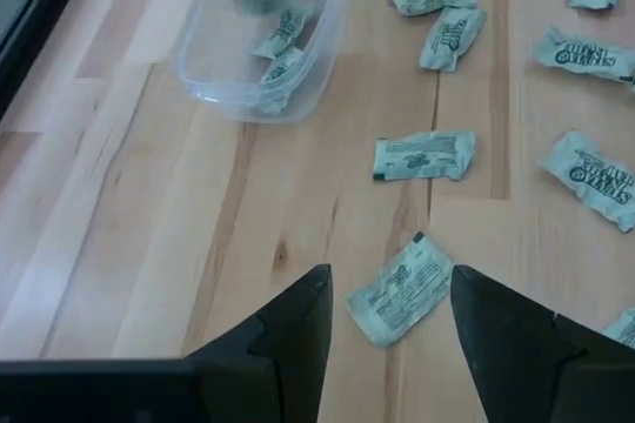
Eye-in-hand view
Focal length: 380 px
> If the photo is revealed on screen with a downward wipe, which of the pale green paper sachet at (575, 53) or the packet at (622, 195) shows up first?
the pale green paper sachet
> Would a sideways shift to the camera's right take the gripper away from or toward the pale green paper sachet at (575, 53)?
toward
